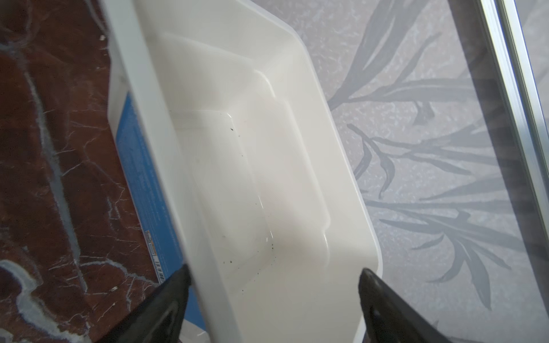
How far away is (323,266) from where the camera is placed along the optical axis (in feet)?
0.866

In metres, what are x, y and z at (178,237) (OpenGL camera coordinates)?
(-0.045, -0.030, -0.092)

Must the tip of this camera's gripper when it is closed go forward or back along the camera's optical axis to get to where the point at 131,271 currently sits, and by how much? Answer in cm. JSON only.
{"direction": "forward", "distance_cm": 11.3}

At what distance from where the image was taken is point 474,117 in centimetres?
36.6

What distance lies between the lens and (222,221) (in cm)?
29.5

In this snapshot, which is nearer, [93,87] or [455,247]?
[93,87]

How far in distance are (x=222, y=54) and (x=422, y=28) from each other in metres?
0.360

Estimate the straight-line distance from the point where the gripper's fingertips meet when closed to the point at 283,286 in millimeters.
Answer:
191

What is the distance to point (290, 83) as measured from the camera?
0.294m

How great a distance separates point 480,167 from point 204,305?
557 mm

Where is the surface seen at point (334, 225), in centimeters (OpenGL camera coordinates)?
(9.3, -7.8, -29.5)

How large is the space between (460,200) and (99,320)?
2.143 ft

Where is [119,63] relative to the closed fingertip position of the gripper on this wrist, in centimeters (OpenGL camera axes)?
(-7.9, 10.3, -0.5)

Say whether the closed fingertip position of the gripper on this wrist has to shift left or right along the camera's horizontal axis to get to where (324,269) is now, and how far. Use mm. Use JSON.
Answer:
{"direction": "right", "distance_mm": 69}

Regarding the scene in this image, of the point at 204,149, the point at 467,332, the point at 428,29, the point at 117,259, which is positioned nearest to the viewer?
the point at 117,259

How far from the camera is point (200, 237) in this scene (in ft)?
0.319

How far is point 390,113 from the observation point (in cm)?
42.8

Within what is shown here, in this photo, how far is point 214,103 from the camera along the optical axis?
32.8 centimetres

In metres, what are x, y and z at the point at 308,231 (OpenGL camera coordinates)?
(0.057, -0.093, -0.318)

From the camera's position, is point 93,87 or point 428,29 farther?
point 428,29

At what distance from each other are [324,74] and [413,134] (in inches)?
9.25

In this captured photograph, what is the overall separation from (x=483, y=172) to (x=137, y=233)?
620 millimetres

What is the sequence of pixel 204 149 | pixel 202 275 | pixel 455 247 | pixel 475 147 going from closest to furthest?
pixel 202 275
pixel 204 149
pixel 475 147
pixel 455 247

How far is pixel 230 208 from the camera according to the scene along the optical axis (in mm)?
311

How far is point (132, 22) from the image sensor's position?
0.343ft

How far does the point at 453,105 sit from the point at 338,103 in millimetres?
215

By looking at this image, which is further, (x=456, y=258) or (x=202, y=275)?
(x=456, y=258)
